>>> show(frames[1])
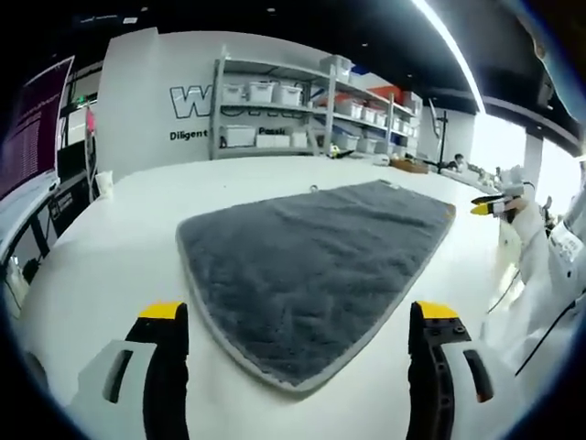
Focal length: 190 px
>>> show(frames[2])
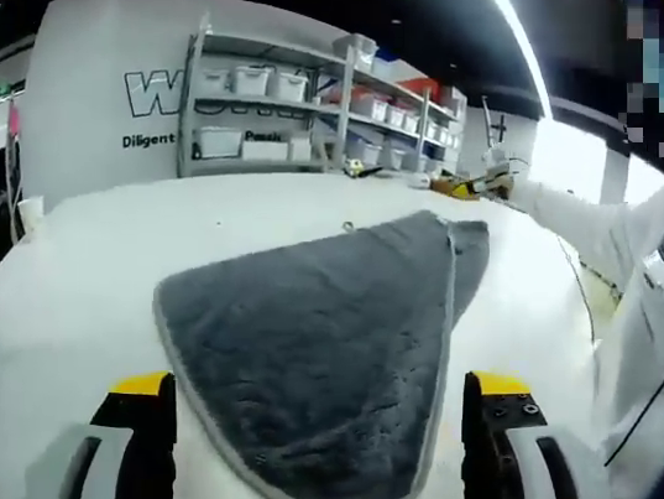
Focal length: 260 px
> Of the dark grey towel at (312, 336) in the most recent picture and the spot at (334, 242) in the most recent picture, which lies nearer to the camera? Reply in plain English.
Closer: the dark grey towel at (312, 336) in the most recent picture
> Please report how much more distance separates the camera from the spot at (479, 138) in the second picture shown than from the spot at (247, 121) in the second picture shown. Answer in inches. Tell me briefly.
By about 104.1 inches.
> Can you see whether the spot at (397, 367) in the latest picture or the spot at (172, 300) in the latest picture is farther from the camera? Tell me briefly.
The spot at (172, 300) in the latest picture, by depth.
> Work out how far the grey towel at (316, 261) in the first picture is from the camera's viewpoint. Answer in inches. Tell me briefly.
Roughly 9.1 inches.
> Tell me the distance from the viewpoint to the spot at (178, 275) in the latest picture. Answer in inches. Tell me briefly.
Estimated at 10.4 inches.
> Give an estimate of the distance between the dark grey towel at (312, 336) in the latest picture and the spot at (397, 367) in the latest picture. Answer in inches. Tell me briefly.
Around 3.0 inches.
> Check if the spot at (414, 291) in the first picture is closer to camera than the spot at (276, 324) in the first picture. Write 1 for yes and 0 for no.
0
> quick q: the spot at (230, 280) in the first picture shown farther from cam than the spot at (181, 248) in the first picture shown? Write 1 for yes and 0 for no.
0
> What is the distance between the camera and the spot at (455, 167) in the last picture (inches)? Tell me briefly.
Around 188.1 inches.
